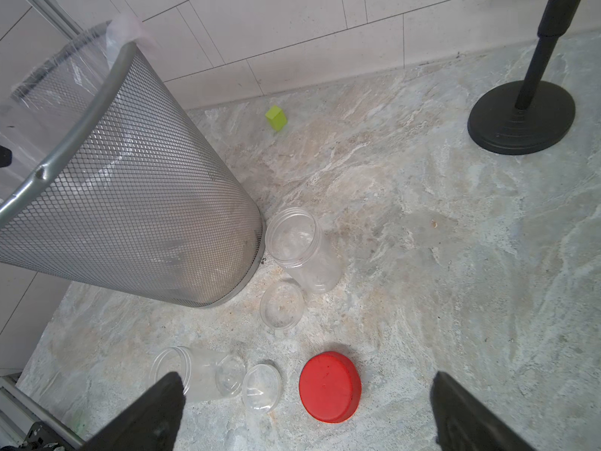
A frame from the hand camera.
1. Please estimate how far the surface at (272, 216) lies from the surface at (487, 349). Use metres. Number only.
0.349
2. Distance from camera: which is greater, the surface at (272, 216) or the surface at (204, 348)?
surface at (272, 216)
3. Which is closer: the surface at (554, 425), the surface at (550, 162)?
surface at (554, 425)
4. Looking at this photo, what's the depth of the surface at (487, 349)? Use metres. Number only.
0.263
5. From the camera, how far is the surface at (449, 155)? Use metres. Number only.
0.380
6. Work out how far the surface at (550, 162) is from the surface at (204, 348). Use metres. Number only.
0.539
